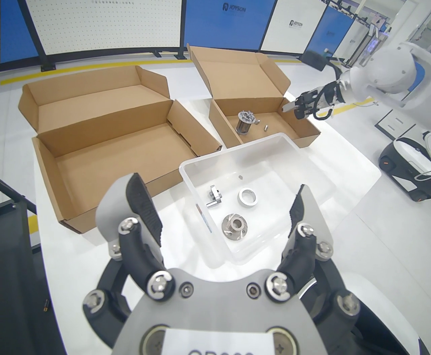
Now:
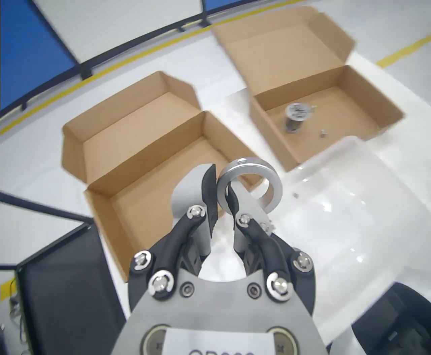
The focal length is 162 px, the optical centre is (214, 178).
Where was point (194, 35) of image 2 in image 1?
[169, 62]
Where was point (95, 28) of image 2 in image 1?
[74, 28]
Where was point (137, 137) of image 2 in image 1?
[102, 107]
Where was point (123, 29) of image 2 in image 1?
[102, 37]
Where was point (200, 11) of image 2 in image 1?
[178, 45]
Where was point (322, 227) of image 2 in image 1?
[260, 203]
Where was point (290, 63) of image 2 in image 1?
[244, 85]
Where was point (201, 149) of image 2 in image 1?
[163, 132]
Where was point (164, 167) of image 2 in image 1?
[124, 141]
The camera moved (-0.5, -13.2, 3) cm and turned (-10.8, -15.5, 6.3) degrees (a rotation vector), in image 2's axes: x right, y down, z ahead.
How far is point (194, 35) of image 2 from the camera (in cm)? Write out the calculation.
Same point in image 1: (169, 62)
Lens distortion: too large to triangulate
Depth by eye ≈ 155.1 cm
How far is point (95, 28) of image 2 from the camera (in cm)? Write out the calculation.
Same point in image 1: (74, 28)
Lens distortion: too large to triangulate
Depth by eye ≈ 123.5 cm
